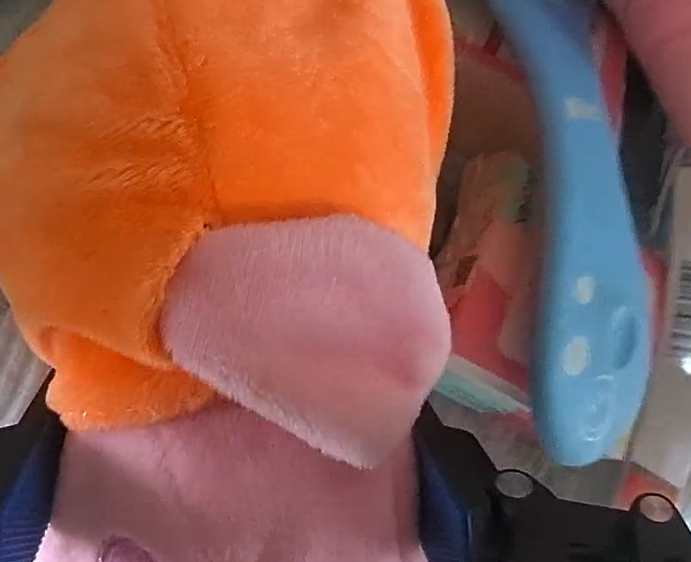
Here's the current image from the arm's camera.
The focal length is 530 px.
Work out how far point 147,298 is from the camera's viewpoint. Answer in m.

Approximately 0.081m.

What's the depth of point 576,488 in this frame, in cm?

It's about 17.2cm away.

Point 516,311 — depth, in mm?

Roughly 126mm.

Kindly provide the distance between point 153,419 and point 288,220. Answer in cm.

Close to 4.2cm.

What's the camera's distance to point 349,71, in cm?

I'd say 9.1cm.

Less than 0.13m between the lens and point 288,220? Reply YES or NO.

YES.

